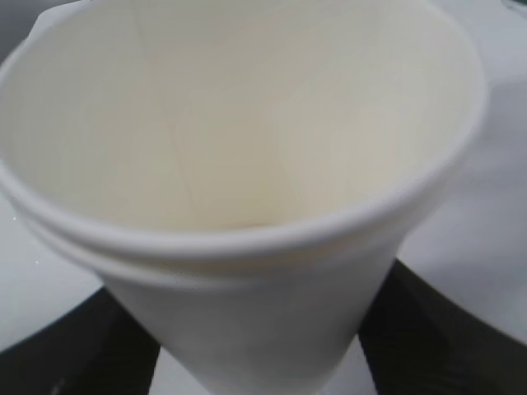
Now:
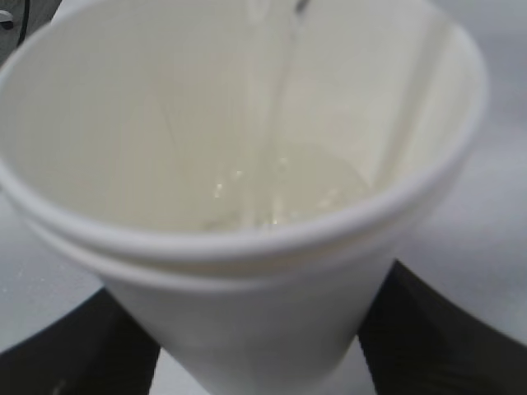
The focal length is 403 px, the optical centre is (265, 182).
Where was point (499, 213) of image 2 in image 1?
[414, 252]
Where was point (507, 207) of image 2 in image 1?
[420, 246]
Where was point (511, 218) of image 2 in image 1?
[425, 255]
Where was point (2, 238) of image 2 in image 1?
out of view
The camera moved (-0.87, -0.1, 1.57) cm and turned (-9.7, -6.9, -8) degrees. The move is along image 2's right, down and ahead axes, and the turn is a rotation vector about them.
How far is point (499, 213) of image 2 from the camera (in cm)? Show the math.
In image 1: (414, 252)
Lens distortion: small
Corrected for the turn = (414, 252) rotated by (9.7, 6.9, 8) degrees = (461, 209)
Parallax in x = 461 − 499 = -38 px
Pixels from centre = 461 − 265 = 196 px
Depth = (focal length × move right − pixels from centre × move ahead) / parallax = (403 × (-0.87) − 196 × 1.57) / (-38) = (-350.61 − 307.72) / (-38) = -658.33 / (-38) = 17.3 cm
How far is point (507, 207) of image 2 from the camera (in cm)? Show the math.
In image 1: (420, 246)
Lens distortion: small
Corrected for the turn = (420, 246) rotated by (9.7, 6.9, 8) degrees = (469, 204)
Parallax in x = 469 − 507 = -38 px
Pixels from centre = 469 − 265 = 204 px
Depth = (focal length × move right − pixels from centre × move ahead) / parallax = (403 × (-0.87) − 204 × 1.57) / (-38) = (-350.61 − 320.28) / (-38) = -670.89 / (-38) = 17.7 cm
